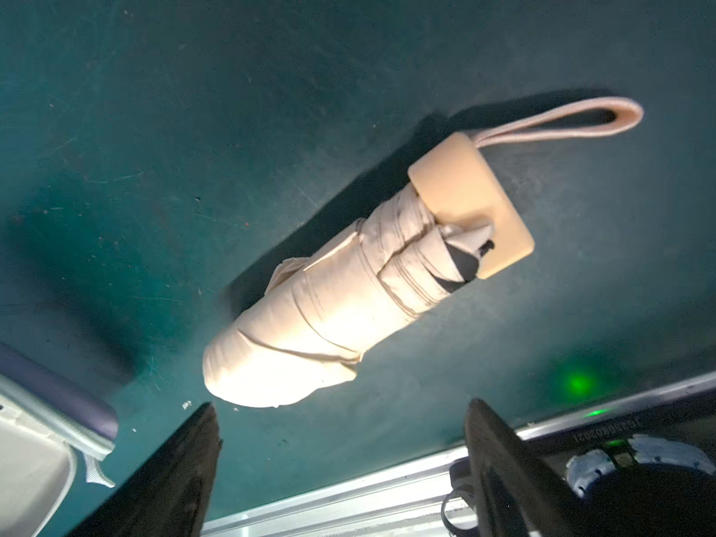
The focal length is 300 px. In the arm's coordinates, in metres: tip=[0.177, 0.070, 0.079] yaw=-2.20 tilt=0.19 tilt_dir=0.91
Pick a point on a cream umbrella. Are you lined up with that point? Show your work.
Cream umbrella: pixel (337, 316)
Going straight down, the gripper lands at: (351, 342)
Error right in the picture ≈ -0.007 m
Error up in the picture ≈ 0.012 m
Picture right, in the arm's axes = (cos(yaw), sin(yaw)) = (cos(-2.20), sin(-2.20)) = (-0.589, -0.808)
Picture up, in the arm's axes = (-sin(yaw), cos(yaw)) = (0.808, -0.589)
Move = error right × picture right + error up × picture up = -0.007 × (-0.589, -0.808) + 0.012 × (0.808, -0.589) = (0.014, -0.001) m
Goal = tip + move = (0.177, 0.070) + (0.014, -0.001) = (0.191, 0.069) m
Distance to move = √(0.014² + (-0.001)²) = 0.014 m
Lined up (within 0.02 m)? 0.014 < 0.02, so yes
